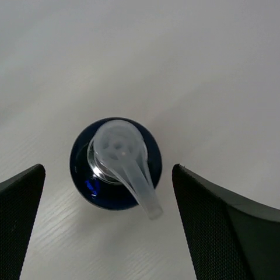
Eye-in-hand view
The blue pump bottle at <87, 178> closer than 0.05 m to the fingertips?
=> yes
